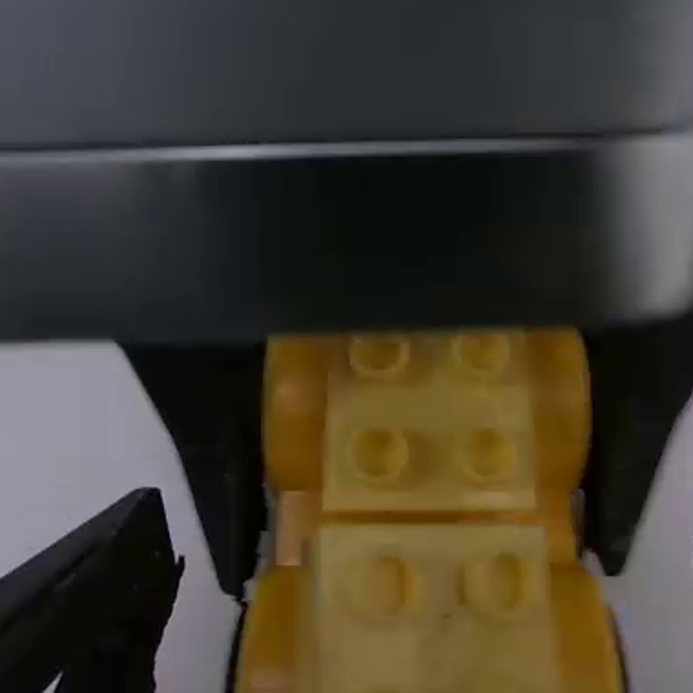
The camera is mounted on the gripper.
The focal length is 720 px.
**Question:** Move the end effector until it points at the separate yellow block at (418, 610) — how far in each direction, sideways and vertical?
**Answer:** left 0.1 inches, down 0.4 inches

